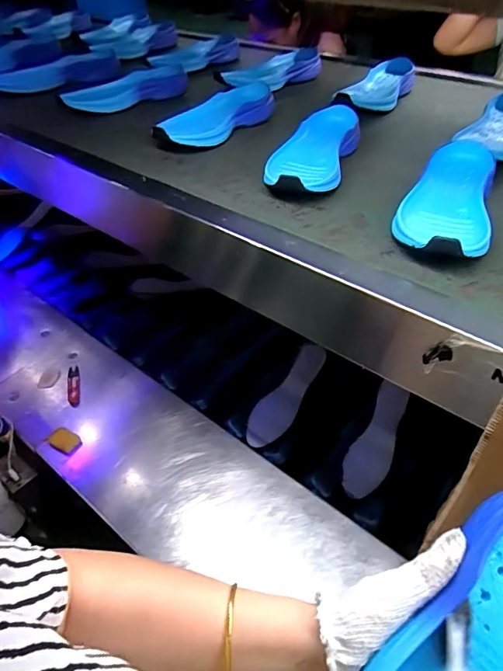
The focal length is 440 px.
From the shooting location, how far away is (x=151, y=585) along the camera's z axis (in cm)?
32.3

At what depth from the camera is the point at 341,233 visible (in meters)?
0.491

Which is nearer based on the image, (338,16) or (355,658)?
(355,658)

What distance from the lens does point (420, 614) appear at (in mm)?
291

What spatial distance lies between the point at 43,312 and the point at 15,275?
28.3 cm

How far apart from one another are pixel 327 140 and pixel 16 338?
2.666 ft

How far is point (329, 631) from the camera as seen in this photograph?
294mm

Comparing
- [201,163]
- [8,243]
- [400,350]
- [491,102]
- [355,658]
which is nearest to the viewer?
[355,658]

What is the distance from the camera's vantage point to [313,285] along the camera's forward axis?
931mm

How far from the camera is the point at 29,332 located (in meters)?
1.022

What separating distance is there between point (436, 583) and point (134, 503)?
1.747 ft

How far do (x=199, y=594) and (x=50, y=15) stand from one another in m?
1.830

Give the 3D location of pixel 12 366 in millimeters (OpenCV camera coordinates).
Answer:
(-522, 67, 958)

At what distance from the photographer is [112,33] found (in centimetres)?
129.0

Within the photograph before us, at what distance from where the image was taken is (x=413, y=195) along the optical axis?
498mm

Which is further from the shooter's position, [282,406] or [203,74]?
[203,74]

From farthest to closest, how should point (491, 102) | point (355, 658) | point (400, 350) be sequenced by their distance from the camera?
1. point (400, 350)
2. point (491, 102)
3. point (355, 658)

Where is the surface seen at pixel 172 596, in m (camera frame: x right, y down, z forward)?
(-0.057, 0.189, 0.318)

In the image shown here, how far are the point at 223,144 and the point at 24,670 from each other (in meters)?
0.662

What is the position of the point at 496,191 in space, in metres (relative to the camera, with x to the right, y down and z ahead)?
(0.312, -0.183, 0.559)

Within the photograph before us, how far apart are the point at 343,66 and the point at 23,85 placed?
2.318 ft

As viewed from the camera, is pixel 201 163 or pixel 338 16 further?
pixel 338 16

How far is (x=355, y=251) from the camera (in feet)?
1.511
